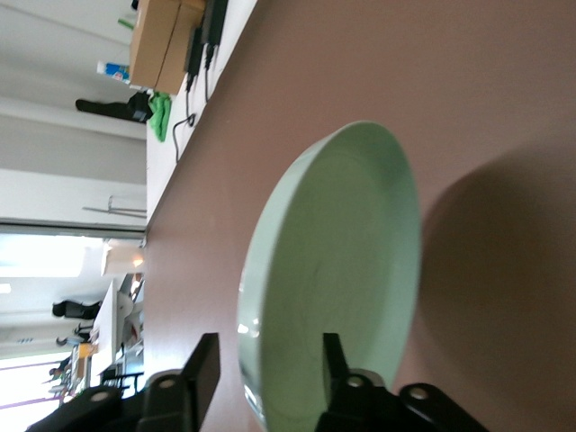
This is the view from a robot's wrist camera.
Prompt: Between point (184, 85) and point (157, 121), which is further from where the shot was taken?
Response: Point (157, 121)

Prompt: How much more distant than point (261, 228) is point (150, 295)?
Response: 98.8 centimeters

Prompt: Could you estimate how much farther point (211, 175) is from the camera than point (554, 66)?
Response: 49.1 centimeters

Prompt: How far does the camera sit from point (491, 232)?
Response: 21.7 centimeters

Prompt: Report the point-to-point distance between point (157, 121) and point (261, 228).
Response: 104.2 centimeters

